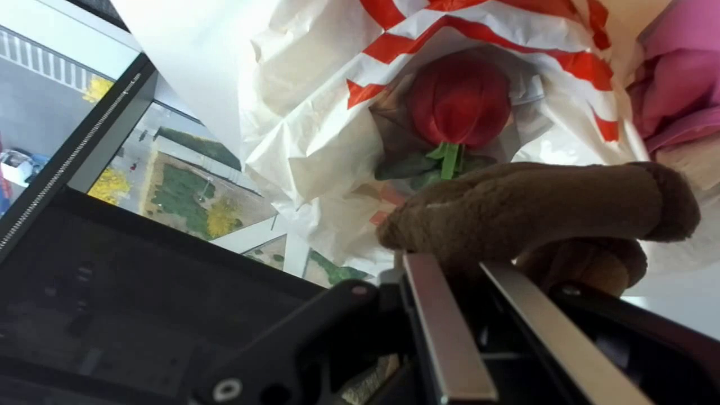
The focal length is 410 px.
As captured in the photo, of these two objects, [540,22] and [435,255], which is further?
[540,22]

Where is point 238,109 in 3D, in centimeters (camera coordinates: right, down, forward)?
(-12.9, -10.0, 43.7)

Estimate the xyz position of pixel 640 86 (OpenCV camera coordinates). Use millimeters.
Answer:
(243, -103, 359)

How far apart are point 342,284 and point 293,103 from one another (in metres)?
0.30

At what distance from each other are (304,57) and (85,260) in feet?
2.80

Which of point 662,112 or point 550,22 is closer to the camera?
point 550,22

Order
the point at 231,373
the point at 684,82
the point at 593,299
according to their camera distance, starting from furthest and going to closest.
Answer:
the point at 684,82 → the point at 593,299 → the point at 231,373

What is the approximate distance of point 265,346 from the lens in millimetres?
94

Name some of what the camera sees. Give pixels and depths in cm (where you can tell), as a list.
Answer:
- brown plush toy (535, 206): 13.5 cm
- green leafy stem (449, 161)

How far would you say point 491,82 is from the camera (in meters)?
0.32

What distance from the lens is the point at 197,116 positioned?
459mm

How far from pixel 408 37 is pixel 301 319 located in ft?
0.83

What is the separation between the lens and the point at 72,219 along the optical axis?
3.132ft

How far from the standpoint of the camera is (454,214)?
0.14m

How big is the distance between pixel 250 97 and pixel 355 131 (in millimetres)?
112

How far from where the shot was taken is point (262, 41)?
1.167 ft

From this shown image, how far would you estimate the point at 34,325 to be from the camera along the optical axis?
840mm

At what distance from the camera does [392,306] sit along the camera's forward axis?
0.12 meters
